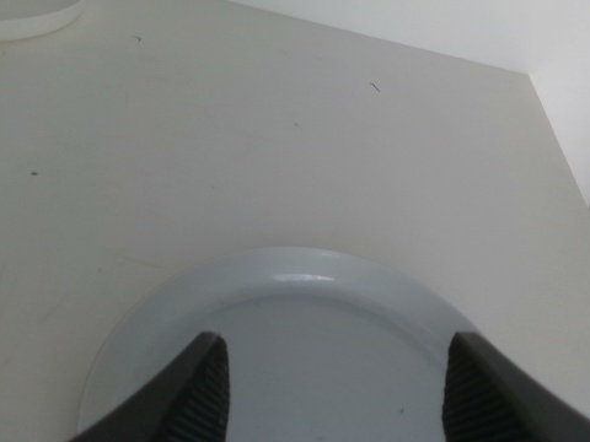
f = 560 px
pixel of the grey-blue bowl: column 312, row 289
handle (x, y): can't see any handle
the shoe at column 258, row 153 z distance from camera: no shoe in this image
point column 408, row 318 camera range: 288 mm
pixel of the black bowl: not visible
